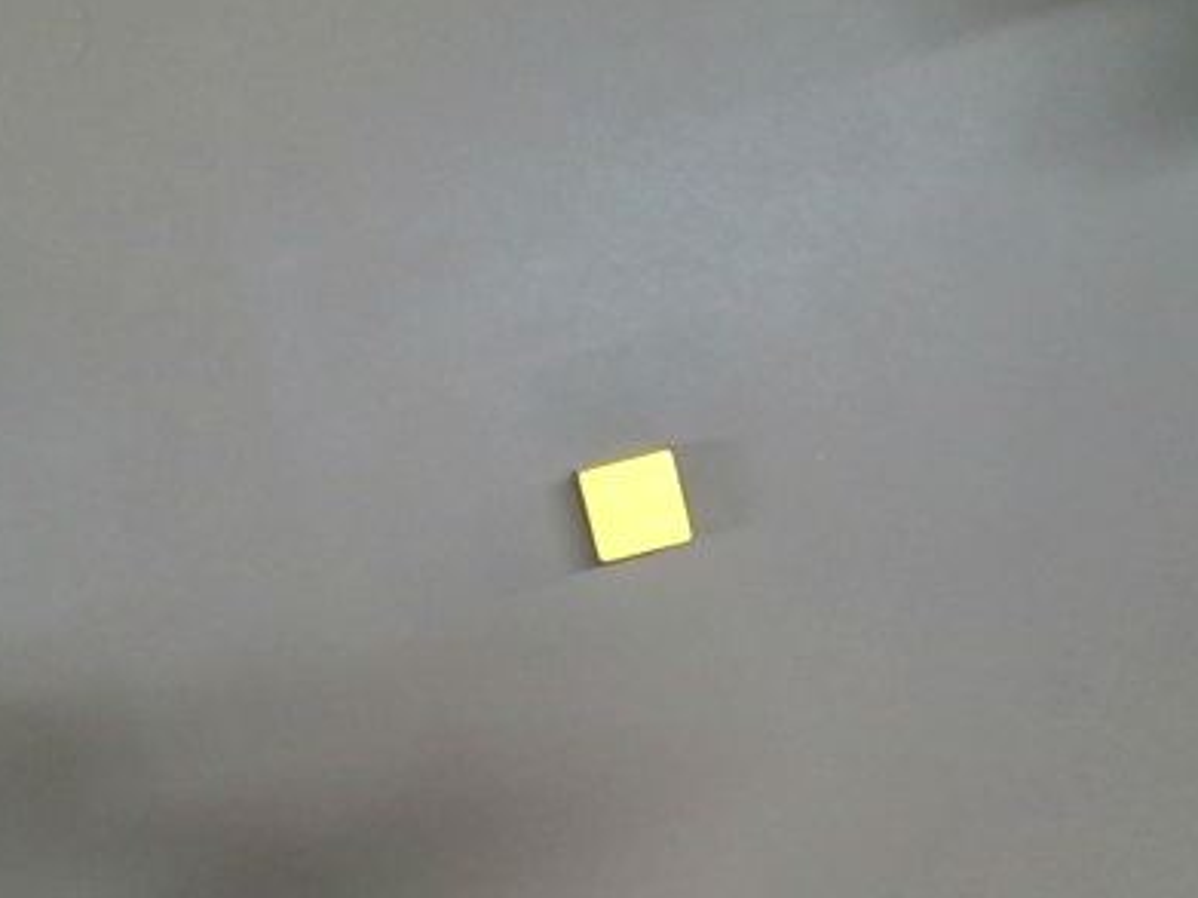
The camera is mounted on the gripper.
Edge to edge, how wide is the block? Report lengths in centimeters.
Maybe 5.7 centimeters.
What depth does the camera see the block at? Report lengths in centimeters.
About 62.8 centimeters from the camera.
